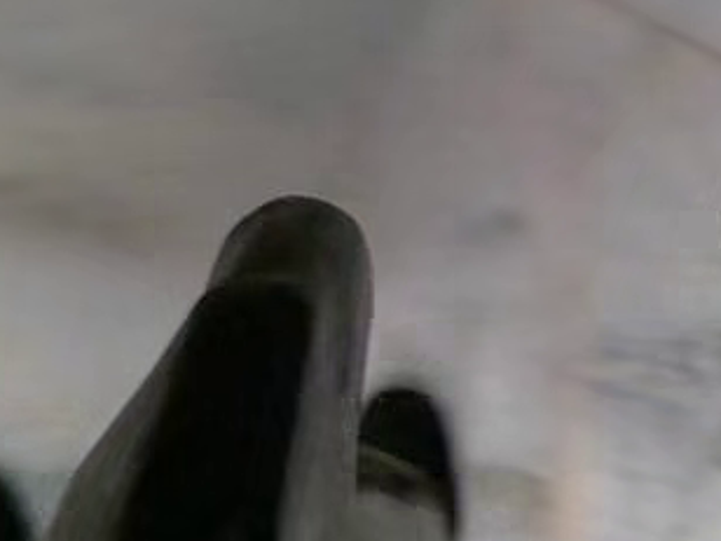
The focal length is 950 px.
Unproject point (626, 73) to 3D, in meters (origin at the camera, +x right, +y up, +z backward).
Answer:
(0.185, 0.136, -0.635)

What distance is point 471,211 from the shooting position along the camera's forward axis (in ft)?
2.106

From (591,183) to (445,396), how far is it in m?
0.174

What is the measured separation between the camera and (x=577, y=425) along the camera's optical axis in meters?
0.632

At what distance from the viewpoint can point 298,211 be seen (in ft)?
0.328

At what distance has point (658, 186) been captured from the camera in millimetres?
628

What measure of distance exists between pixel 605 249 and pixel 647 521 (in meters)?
0.182

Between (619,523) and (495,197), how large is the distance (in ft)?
0.761

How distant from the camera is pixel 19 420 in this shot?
0.669 meters

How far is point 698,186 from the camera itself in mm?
626

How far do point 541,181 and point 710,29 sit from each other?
0.162m

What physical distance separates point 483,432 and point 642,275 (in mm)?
150

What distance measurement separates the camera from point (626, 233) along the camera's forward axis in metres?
0.630

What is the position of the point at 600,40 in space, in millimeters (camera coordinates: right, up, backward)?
(168, 160, -640)

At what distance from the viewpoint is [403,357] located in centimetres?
64.5

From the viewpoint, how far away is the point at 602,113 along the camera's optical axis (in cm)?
63.4

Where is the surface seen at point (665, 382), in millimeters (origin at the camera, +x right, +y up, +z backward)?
(206, -75, -626)
